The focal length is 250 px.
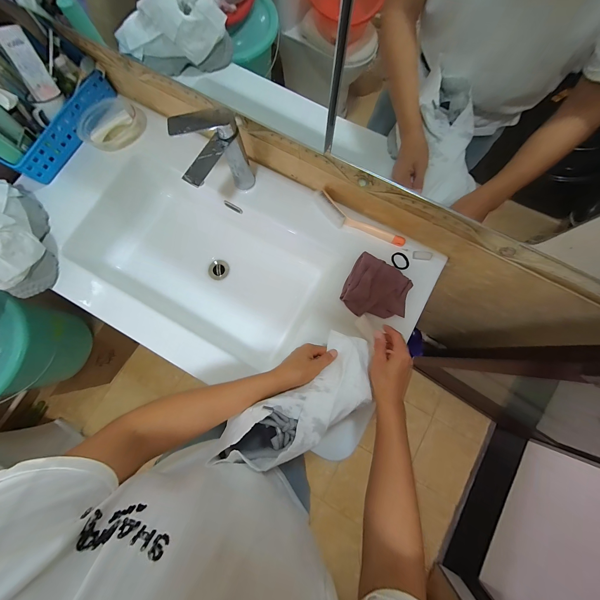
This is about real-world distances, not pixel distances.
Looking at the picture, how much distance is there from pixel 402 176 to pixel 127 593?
0.651m

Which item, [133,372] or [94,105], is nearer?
[94,105]

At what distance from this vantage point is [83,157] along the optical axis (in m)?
0.644

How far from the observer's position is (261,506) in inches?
12.03

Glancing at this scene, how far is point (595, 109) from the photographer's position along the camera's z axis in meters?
0.426

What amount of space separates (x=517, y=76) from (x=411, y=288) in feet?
1.325

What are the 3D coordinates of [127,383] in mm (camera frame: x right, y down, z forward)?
(-889, 433, 1308)

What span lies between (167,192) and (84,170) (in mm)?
188

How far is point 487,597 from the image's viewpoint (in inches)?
39.98

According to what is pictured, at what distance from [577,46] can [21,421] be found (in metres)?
2.042

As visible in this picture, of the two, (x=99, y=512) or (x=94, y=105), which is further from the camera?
(x=94, y=105)

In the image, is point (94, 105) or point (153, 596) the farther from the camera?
point (94, 105)

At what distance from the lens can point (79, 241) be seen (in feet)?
2.037

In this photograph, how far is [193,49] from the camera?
0.619 m

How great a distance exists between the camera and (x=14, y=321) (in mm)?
690

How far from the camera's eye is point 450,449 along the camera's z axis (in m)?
1.255

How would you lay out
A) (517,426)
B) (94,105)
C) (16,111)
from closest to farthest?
1. (16,111)
2. (94,105)
3. (517,426)

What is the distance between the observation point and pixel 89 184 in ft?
2.113

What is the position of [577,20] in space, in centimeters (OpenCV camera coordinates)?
(39.6, -39.8, 36.1)

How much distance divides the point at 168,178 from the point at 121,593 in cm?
83.0

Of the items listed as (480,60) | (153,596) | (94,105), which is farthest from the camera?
(94,105)

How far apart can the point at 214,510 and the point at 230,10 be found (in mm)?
1303

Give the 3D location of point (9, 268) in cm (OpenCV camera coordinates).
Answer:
(-55.9, -6.0, 48.7)
